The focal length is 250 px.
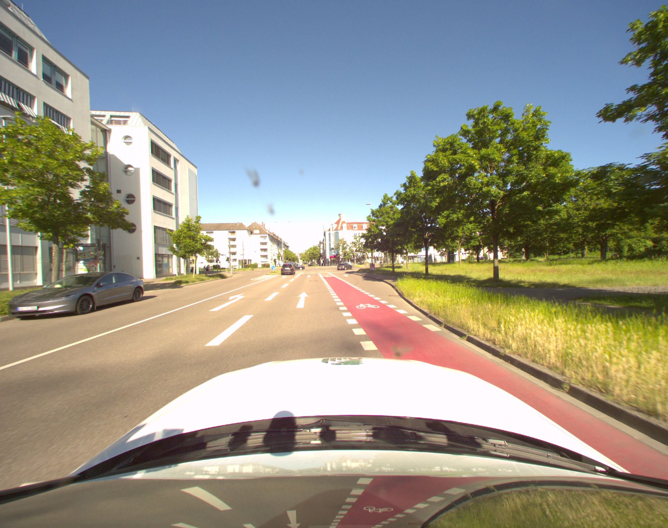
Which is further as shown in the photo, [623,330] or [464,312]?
[464,312]

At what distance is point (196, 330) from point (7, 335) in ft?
16.3

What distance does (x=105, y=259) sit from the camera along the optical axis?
44.2ft

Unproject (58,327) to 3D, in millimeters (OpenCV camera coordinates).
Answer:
(-7790, 1764, 6943)

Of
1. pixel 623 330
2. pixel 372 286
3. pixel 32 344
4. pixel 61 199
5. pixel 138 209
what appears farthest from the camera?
pixel 138 209

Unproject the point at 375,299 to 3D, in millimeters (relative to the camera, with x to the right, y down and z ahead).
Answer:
(1575, 1559, 10753)

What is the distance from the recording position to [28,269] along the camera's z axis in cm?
1755

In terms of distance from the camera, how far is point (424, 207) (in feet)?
48.3

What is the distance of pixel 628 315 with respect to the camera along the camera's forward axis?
4.34 metres

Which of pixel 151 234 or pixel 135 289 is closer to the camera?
pixel 135 289

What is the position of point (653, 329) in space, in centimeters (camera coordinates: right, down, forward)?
(439, 91, 348)

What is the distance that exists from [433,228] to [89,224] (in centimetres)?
2299

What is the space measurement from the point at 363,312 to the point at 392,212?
2328 cm

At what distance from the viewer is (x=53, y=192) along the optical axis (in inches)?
402

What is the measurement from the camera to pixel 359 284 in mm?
18653

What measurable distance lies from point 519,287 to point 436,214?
6.00 m

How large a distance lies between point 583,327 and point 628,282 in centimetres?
976

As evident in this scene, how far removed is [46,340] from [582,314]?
36.1 ft

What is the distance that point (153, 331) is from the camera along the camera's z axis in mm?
6018

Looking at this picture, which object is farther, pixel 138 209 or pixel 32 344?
pixel 138 209

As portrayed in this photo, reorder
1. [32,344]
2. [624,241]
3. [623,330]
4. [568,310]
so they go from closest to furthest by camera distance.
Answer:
[623,330], [568,310], [32,344], [624,241]

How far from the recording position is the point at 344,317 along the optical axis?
7.23m

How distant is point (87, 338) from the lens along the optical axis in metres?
5.52
